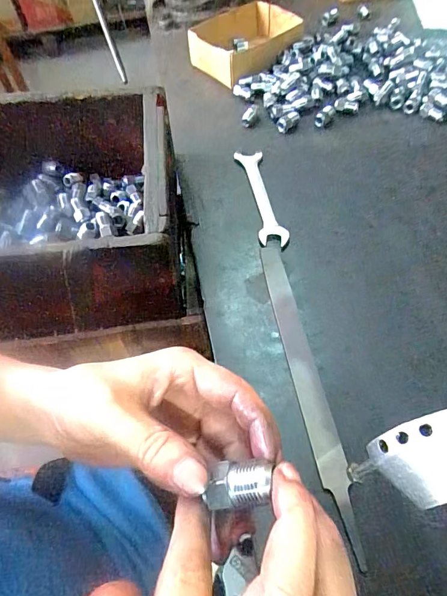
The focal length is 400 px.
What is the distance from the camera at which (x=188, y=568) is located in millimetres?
145

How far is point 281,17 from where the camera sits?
687 millimetres

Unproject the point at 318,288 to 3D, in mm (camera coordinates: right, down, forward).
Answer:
(101, -11, 422)

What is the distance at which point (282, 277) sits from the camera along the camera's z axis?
431 mm

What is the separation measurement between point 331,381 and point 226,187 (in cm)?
28.8

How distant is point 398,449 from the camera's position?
0.537ft

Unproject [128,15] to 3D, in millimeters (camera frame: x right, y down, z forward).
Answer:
(-393, -1171, 1654)

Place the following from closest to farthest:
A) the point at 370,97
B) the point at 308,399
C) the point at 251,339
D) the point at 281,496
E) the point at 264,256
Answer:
the point at 281,496, the point at 308,399, the point at 251,339, the point at 264,256, the point at 370,97

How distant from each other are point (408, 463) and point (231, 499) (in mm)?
74

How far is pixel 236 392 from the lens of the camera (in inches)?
7.67

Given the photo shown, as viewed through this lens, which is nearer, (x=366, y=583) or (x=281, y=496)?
(x=281, y=496)

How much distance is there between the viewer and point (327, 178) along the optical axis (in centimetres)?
50.7

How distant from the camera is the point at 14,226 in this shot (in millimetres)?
494

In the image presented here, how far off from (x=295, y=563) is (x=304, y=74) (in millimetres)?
663

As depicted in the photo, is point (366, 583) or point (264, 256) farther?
point (264, 256)

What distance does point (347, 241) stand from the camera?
0.456 metres

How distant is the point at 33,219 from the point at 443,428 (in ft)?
1.595

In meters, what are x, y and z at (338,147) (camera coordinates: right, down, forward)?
(0.157, -0.205, 0.542)

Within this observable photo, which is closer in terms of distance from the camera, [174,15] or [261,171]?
[261,171]

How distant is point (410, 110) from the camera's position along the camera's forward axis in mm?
583

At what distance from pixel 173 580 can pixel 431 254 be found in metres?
0.416

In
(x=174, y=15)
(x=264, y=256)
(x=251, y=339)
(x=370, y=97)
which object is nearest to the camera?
(x=251, y=339)

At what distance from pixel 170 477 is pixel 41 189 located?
18.80 inches
